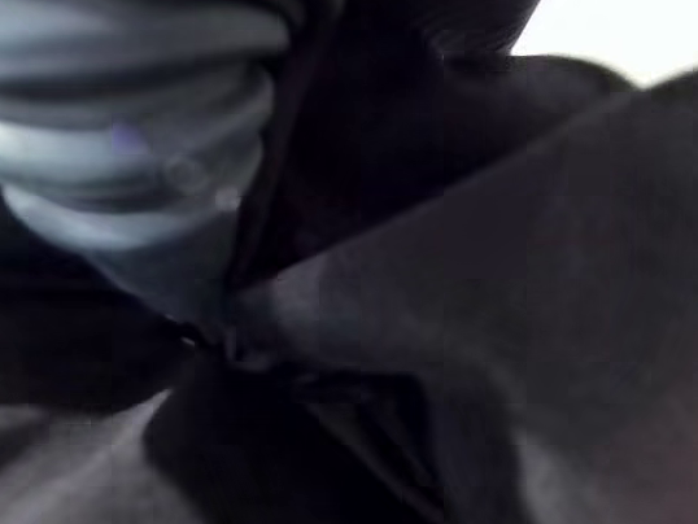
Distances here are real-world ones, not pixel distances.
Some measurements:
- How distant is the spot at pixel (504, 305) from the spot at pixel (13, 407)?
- 9.1 centimetres
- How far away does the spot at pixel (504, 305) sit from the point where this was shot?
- 5.2 centimetres
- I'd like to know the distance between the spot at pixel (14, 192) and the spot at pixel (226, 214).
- 2.7 centimetres
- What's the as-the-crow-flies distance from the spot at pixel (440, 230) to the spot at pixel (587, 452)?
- 3.2 centimetres
